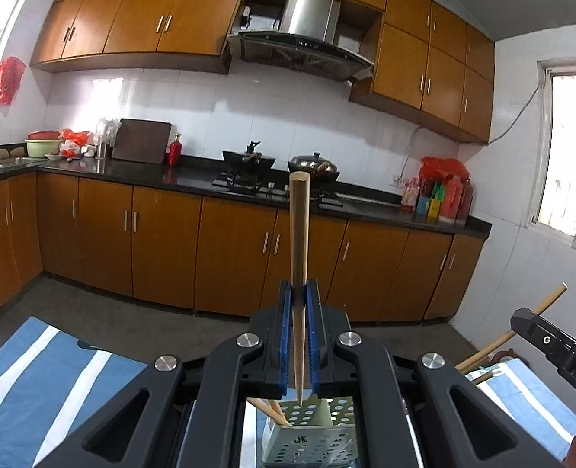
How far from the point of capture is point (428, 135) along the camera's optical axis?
6.129 ft

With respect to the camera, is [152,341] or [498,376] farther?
[152,341]

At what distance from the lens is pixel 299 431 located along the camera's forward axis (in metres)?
0.204

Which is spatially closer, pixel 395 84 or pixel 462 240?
pixel 395 84

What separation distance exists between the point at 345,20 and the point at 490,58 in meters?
1.264

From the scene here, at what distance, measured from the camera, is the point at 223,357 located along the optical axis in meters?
0.069

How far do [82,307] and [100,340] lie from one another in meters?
0.310

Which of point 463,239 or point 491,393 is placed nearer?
point 491,393

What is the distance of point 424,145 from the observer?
1888mm

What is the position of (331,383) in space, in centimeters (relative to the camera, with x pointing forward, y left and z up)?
(6.4, -1.1, -4.1)

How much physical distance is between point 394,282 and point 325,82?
1.437 m

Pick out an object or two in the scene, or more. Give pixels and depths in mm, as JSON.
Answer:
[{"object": "green perforated utensil holder", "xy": [311, 441], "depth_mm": 219}, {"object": "wooden chopstick", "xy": [299, 242], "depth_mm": 104}]

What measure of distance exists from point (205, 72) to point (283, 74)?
1.783ft

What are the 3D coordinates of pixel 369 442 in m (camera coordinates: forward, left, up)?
(0.041, -0.016, -0.043)

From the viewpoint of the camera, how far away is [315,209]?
1.342 m

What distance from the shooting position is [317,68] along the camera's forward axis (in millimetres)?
1497

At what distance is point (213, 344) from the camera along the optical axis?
4.183ft

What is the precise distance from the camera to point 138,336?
115.9 cm
